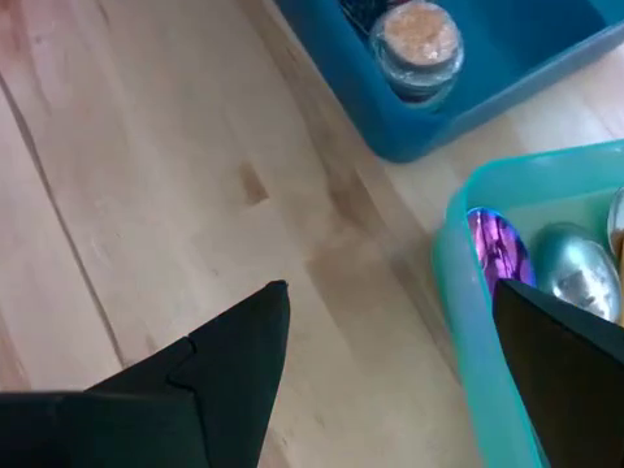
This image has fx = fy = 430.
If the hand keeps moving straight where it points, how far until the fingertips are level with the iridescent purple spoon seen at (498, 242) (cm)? 6.5
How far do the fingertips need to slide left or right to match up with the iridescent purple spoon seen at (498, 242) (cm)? 4.5 to the right
